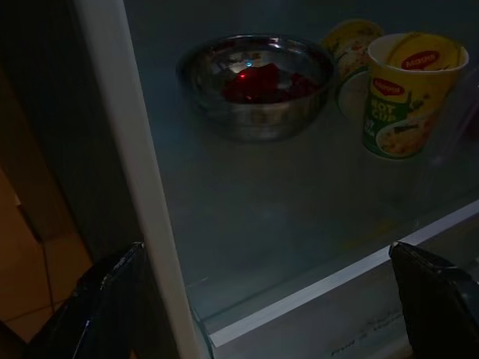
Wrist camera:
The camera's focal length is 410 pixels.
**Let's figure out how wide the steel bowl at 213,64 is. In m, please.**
Approximately 0.165 m.

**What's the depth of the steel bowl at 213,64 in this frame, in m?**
Close to 0.485 m.

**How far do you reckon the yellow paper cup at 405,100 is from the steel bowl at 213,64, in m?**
approx 0.223 m

